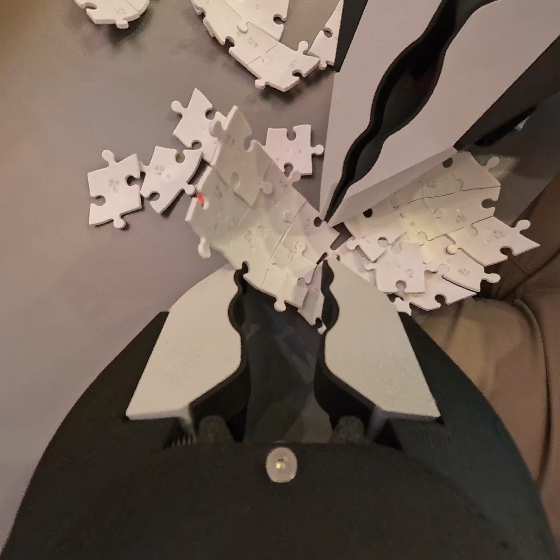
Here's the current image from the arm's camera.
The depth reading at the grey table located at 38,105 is 14.0 cm.
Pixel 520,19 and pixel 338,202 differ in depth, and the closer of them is pixel 520,19.
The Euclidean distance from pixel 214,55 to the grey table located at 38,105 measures 9.7 cm.
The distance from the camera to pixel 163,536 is 4.1 cm.
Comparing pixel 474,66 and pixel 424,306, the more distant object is pixel 424,306.
